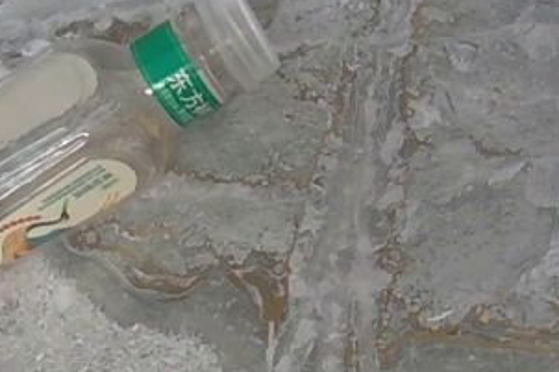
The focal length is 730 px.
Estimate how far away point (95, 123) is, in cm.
30.1
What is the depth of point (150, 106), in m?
0.304
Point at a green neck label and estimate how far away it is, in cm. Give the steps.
Pixel: (174, 74)
Endpoints: (145, 33), (199, 117)
Span in pixels = sqrt((199 - 145)^2 + (117 - 33)^2) = 100 px
True span ≈ 3.8 cm
Depth = focal length * true span / span in pixels = 730 * 3.8 / 100 = 27.7 cm
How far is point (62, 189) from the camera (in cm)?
28.5
